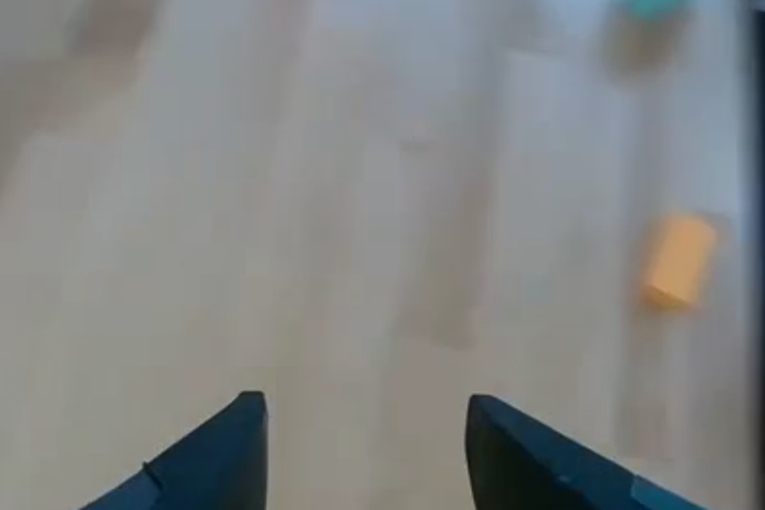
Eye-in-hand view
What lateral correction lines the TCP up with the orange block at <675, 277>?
0.220 meters to the right, more or less.
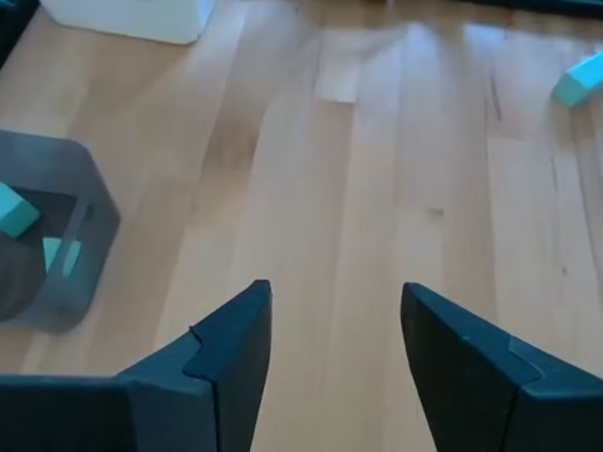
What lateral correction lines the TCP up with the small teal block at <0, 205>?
0.264 meters to the left, more or less.
